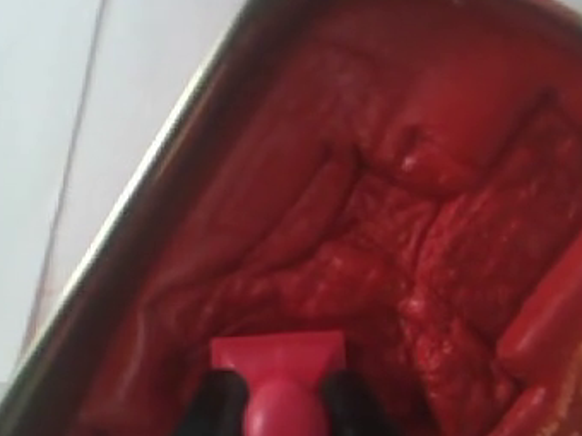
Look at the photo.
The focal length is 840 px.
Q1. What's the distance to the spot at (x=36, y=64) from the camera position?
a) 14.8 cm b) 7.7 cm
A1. a)

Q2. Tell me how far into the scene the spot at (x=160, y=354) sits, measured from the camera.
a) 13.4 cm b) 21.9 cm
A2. a)

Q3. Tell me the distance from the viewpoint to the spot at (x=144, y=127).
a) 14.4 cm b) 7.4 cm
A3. a)

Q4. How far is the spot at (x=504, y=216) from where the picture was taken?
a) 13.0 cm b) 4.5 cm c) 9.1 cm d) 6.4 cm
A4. a)

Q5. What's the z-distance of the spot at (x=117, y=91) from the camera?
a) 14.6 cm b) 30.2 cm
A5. a)

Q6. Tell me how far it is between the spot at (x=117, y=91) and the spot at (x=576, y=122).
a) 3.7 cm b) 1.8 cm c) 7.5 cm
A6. c)

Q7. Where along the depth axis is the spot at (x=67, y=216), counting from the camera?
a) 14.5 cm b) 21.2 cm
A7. a)

